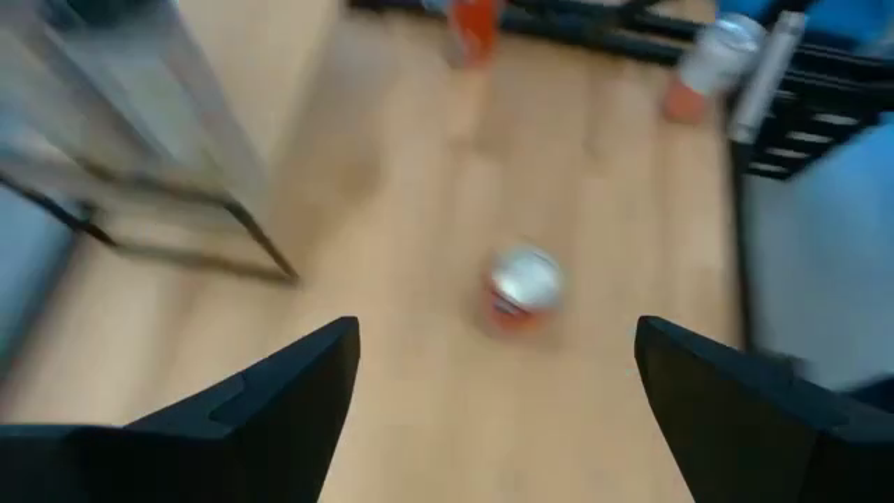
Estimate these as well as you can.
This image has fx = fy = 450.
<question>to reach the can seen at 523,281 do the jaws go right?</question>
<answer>yep</answer>
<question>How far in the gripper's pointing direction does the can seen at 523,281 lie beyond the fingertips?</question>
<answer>Still 24.6 centimetres.</answer>
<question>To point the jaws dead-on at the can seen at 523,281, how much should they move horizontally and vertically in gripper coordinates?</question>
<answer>It's 4.8 centimetres right and 9.1 centimetres down.</answer>
